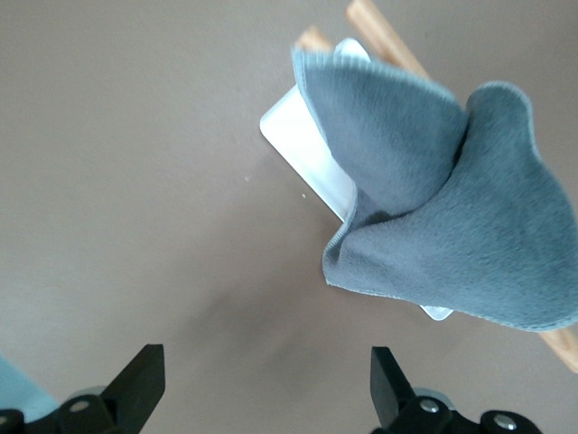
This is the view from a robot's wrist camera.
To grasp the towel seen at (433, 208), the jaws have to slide right.
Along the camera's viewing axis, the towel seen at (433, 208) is 169 mm out.
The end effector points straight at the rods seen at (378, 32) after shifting 57 mm right and 162 mm up.
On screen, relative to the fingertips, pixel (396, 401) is lower.
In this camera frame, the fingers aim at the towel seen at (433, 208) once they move up.
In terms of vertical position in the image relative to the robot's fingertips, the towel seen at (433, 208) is further up.
